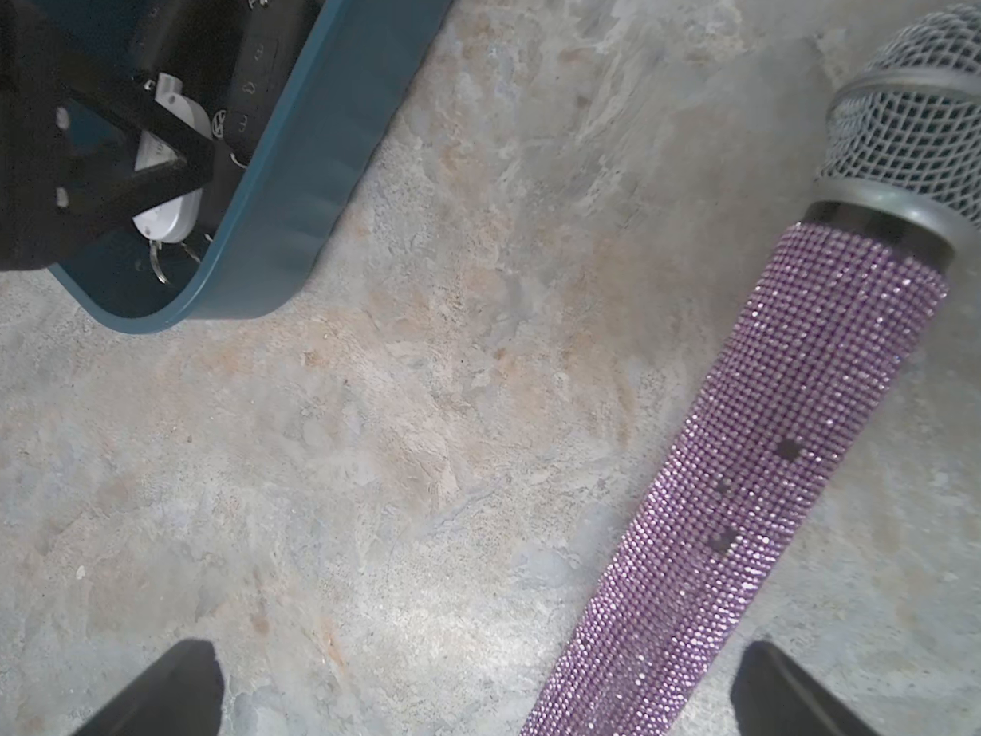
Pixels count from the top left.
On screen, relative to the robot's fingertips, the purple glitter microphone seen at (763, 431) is higher.
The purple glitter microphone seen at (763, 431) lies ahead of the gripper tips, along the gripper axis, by 57 millimetres.
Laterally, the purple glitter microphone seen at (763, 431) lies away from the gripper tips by 77 millimetres to the right.
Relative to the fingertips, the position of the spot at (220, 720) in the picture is lower.
